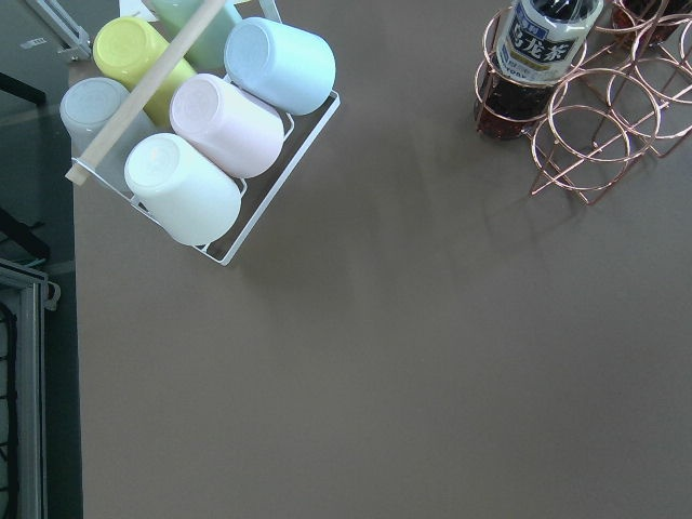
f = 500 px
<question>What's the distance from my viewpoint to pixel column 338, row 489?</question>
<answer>Somewhere near 47.1 cm.</answer>
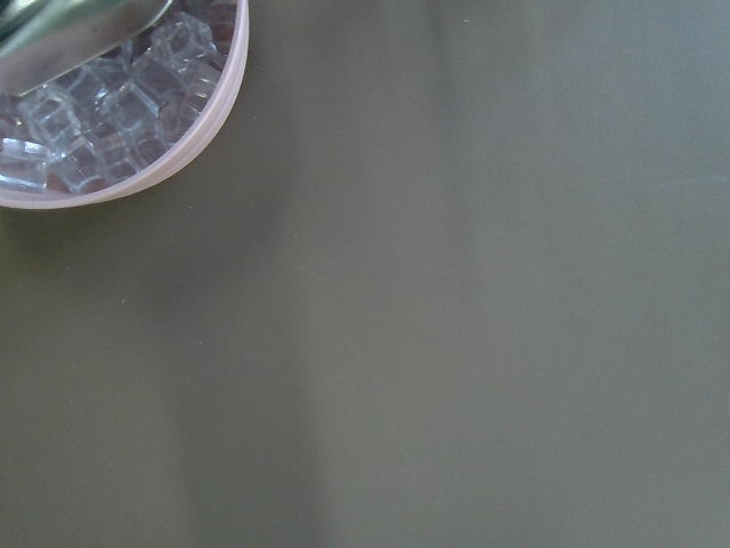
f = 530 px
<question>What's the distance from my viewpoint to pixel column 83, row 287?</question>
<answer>Somewhere near 35.1 cm.</answer>
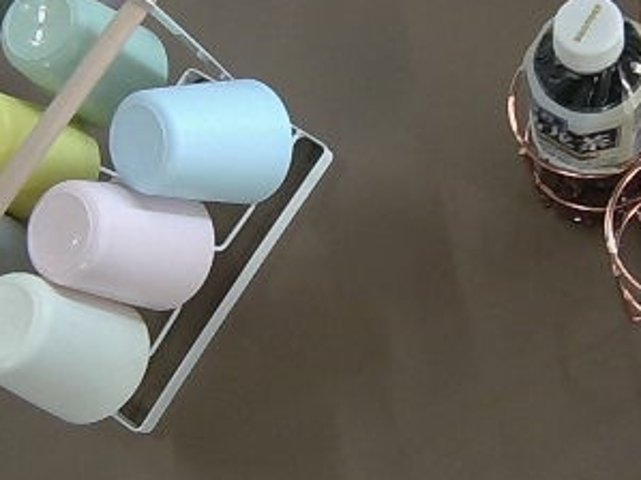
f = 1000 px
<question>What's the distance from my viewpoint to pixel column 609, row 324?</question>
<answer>Somewhere near 60.3 cm.</answer>
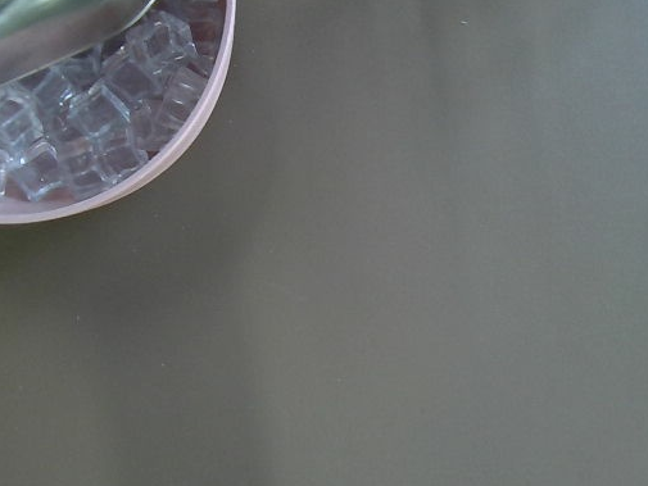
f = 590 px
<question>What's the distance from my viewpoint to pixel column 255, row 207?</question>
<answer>Somewhere near 35.6 cm.</answer>
